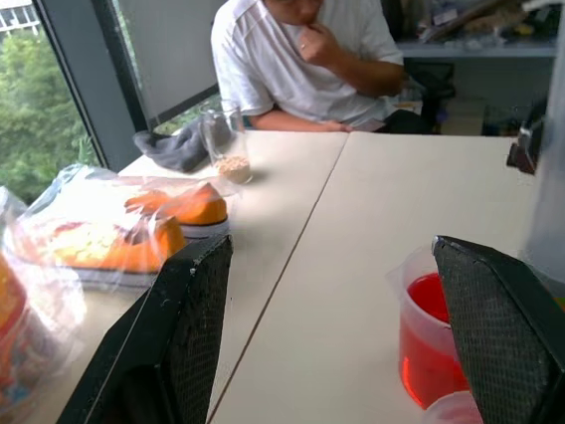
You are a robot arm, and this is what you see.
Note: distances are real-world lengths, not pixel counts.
pixel <482, 271> distance from pixel <81, 185> = 50 cm.
far object pixel <420, 397> vs pixel <513, 327> = Pixel <420, 397>.
pixel <217, 190> compared to pixel <6, 305>, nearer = Pixel <6, 305>.
nearer of pixel <226, 230> and pixel <482, 271> = Pixel <482, 271>.
pixel <81, 185> distance from lens = 49 cm.
